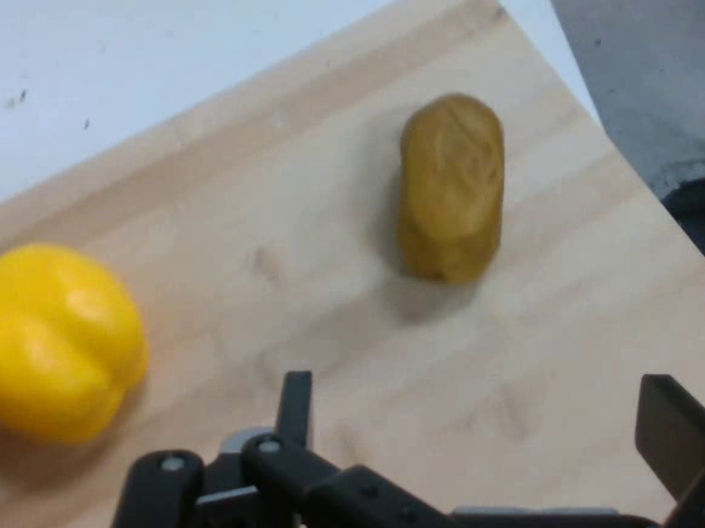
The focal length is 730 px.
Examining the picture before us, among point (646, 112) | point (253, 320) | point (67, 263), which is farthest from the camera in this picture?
point (646, 112)

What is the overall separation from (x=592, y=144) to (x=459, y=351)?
0.135 m

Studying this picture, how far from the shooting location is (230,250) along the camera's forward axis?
0.379 metres

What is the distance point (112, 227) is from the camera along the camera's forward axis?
38.5cm

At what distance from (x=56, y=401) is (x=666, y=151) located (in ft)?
3.334

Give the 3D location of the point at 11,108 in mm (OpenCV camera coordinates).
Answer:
(-189, -86, 409)

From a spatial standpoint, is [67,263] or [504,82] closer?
[67,263]

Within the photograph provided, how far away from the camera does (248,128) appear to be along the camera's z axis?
403mm

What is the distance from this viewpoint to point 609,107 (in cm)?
112.9

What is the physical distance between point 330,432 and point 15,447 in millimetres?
149

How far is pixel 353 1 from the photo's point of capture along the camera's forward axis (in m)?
0.429

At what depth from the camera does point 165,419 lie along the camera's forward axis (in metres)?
0.351

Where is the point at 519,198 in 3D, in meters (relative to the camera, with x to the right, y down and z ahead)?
(0.087, -0.035, 0.384)

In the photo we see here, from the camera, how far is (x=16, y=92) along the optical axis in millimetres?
412

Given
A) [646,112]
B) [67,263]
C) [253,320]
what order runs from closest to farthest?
[67,263] < [253,320] < [646,112]

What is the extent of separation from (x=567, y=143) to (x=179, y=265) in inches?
8.44

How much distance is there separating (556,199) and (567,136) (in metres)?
0.038

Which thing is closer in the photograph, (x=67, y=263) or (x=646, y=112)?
(x=67, y=263)

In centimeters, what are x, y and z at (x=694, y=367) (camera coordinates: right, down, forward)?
(16.2, 4.9, 35.1)

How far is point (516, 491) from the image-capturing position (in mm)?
335

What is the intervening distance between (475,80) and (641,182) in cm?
10.4

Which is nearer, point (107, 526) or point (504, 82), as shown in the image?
point (107, 526)

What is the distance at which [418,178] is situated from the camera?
1.100ft
